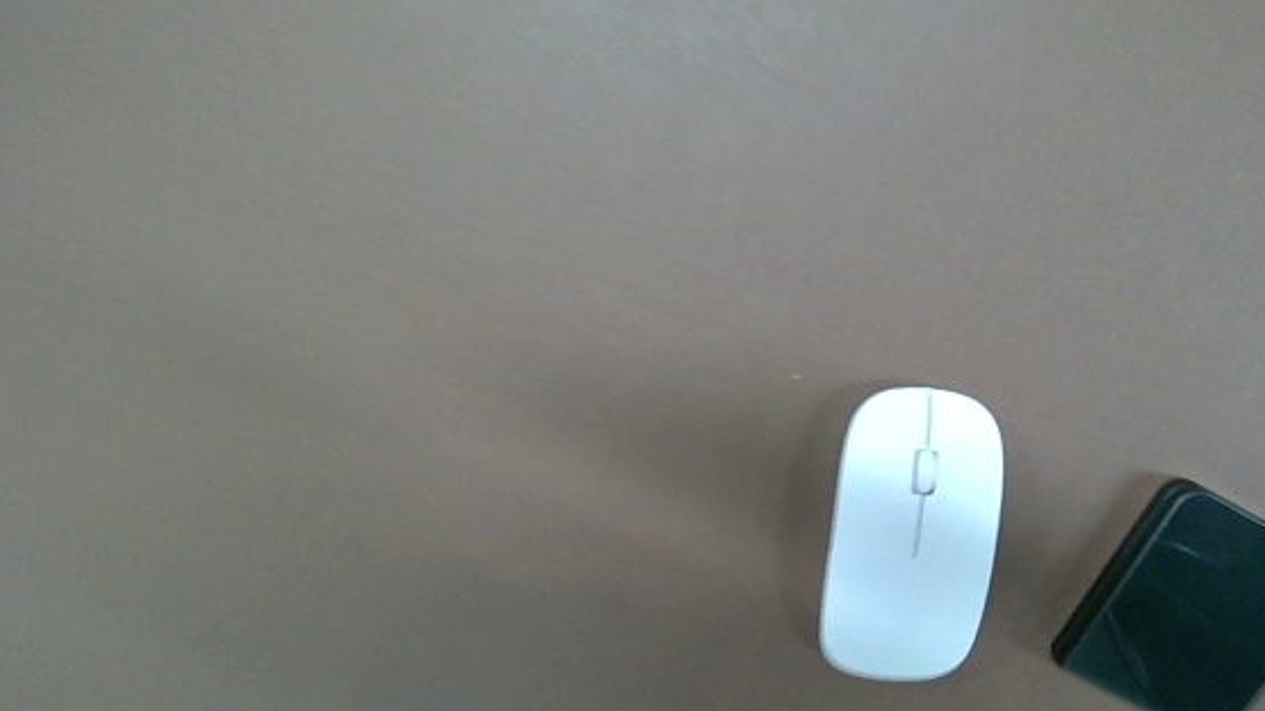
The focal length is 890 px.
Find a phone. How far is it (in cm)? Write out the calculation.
Position in the image: (1197, 607)
Opposite edges: (1133, 702), (1261, 522)
Span in pixels = √((1261 − 1133)² + (702 − 522)²) = 221 px
Real span ≈ 8.1 cm
Distance from the camera = focal length × real span / span in pixels = 890 × 8.1 / 221 = 32.6 cm
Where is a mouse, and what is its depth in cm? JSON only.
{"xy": [912, 529], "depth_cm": 29.9}
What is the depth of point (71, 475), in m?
0.331
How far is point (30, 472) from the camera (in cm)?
33.1
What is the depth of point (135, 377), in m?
0.320
